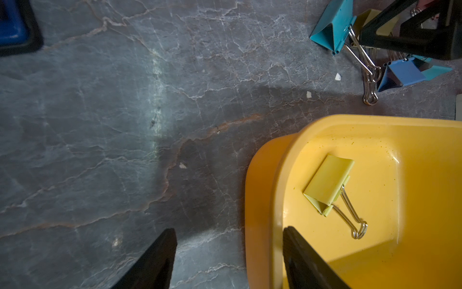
the blue clip seen at (329, 34) axial distance ahead of gripper (inches):
6
the blue clip seen at (329, 34) L-R distance from jaws (inches; count right as positive):
+4
vertical error from the gripper's centerline to the blue clip seen at (329, 34), wrist view (inches; count up as positive):
+4
